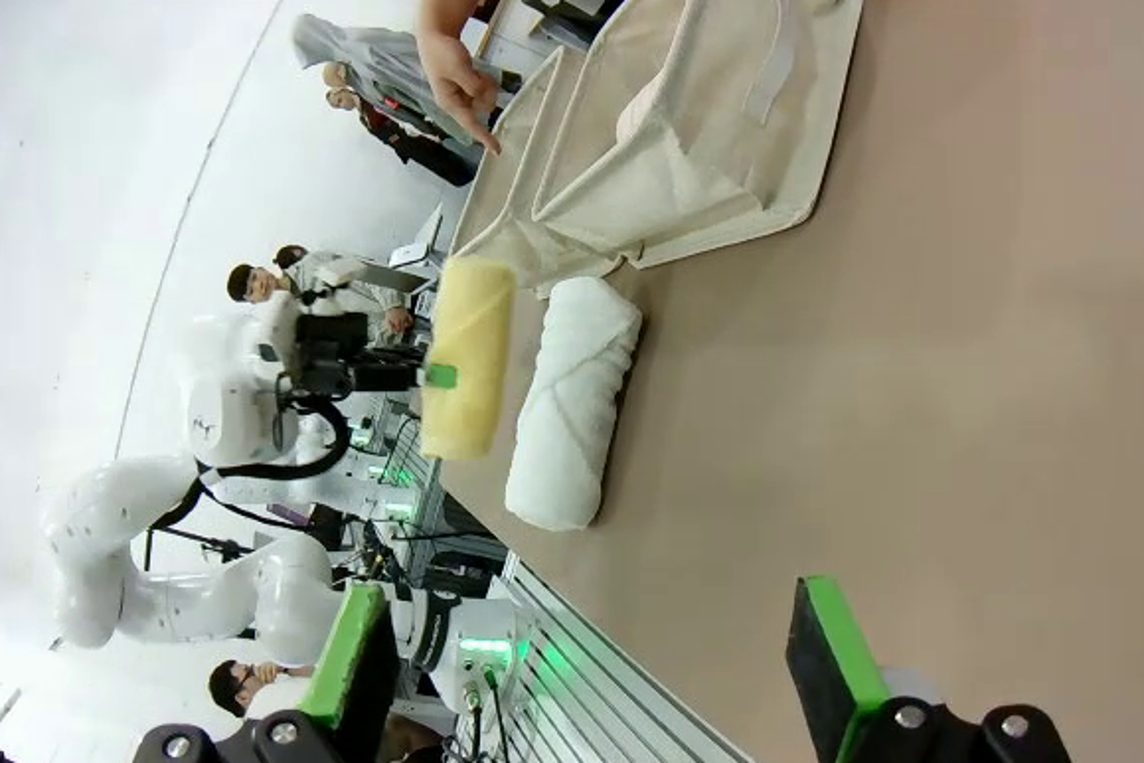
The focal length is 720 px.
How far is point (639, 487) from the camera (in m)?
0.564
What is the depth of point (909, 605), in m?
0.302
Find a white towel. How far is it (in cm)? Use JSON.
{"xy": [577, 408], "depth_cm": 59.2}
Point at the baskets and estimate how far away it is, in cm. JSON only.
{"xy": [702, 99], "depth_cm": 41.0}
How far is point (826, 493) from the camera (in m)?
0.373
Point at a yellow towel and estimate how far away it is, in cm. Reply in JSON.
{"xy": [465, 358], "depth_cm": 72.8}
